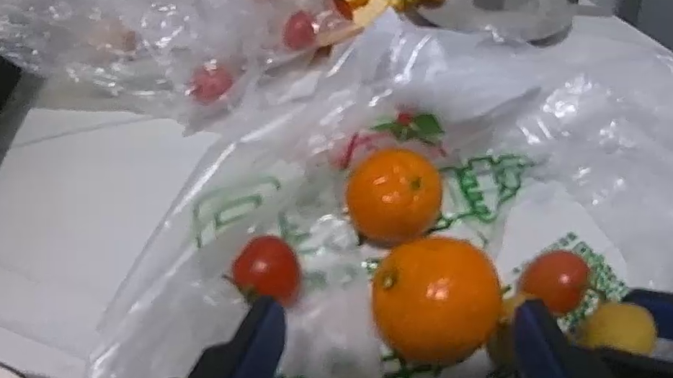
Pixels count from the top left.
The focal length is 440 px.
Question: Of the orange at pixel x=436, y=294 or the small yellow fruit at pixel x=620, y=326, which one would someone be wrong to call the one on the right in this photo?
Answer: The orange

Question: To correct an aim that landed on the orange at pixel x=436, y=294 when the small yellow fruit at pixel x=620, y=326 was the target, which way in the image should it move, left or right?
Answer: Right

